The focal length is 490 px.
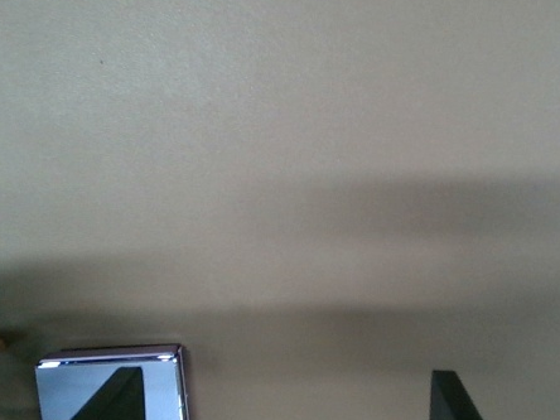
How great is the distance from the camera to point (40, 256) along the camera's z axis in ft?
0.902

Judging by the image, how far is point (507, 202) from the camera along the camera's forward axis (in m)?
0.242

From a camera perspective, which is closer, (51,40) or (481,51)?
(481,51)

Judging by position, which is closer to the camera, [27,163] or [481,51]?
[481,51]

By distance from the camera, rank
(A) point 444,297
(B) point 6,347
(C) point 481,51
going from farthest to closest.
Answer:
(B) point 6,347 → (A) point 444,297 → (C) point 481,51

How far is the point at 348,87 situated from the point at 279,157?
50mm

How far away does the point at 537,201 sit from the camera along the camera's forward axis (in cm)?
24.0

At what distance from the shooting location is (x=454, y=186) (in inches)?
9.61

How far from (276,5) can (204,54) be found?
0.142 feet

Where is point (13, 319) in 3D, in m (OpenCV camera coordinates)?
(-0.147, 0.061, 0.283)

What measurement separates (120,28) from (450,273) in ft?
0.691

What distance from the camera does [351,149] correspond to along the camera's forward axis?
24.7cm

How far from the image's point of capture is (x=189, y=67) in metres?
0.250

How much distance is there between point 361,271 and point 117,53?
167 mm

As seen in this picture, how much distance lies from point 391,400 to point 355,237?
3.74 inches

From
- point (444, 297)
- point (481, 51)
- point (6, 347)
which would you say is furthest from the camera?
point (6, 347)

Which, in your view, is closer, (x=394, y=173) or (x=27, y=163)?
(x=394, y=173)

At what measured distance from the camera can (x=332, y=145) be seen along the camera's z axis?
0.248 meters

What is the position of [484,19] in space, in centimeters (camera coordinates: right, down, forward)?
(10.0, -9.4, 22.9)

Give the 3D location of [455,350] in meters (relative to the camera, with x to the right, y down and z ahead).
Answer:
(0.096, 0.076, 0.258)

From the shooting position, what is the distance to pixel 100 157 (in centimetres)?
26.2

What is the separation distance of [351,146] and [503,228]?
0.297 ft

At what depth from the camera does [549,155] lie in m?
0.236
